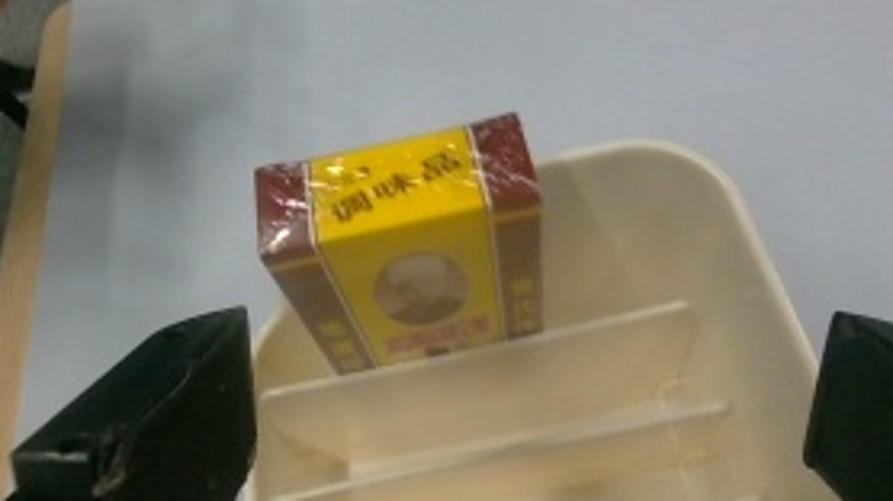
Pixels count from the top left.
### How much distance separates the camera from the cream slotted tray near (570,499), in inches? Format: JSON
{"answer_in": 9.2}

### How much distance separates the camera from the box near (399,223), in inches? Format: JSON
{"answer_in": 5.6}

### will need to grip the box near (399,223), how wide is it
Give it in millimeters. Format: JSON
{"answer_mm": 57}

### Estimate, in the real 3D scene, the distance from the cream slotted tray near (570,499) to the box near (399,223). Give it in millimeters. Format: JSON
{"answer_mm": 132}

